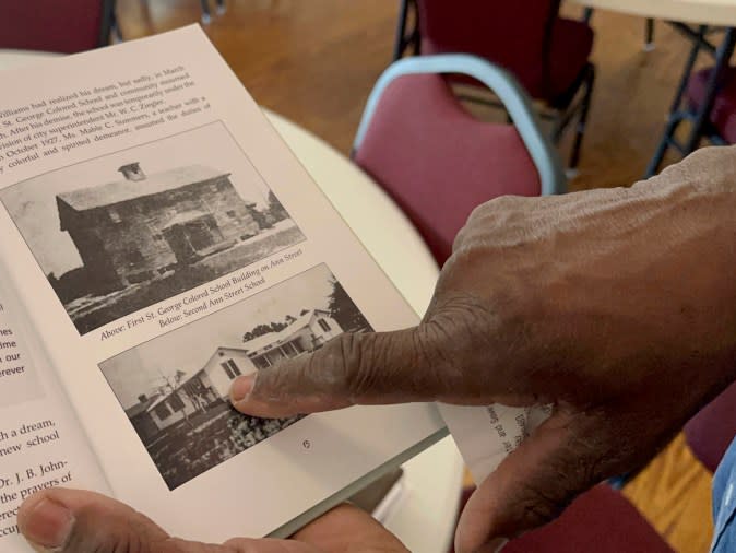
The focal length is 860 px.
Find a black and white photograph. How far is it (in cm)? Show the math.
Position in the image: (149, 222)
Endpoints: (28, 246), (275, 196)
Span in pixels = sqrt((275 - 28)**2 + (246 - 196)**2) = 252 px
Physical span ~ 10.8 cm
Distance = focal length * physical span / span in pixels = 860 * 10.8 / 252 = 36.9 cm
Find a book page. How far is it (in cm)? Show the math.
Position in the image: (176, 277)
Endpoints: (40, 62), (316, 504)
Span in pixels = sqrt((316 - 40)**2 + (504 - 62)**2) = 521 px
Physical span ~ 21.8 cm
Distance = focal length * physical span / span in pixels = 860 * 21.8 / 521 = 36.0 cm
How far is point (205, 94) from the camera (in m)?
0.406
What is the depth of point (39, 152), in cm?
37.2
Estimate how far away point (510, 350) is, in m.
0.307
